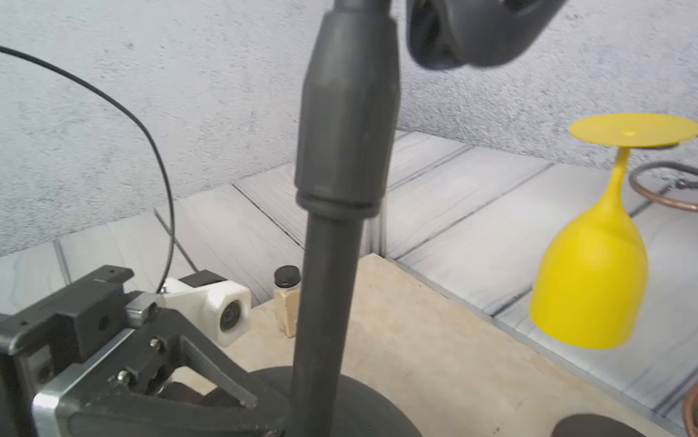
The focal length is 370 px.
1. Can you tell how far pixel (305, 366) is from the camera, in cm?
11.1 cm
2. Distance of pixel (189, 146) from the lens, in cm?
52.5 cm
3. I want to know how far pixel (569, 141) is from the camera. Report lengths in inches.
20.2 in
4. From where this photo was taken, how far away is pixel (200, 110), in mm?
522 mm
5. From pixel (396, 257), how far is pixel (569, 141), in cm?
39.3 cm
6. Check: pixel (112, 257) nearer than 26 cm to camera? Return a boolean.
False
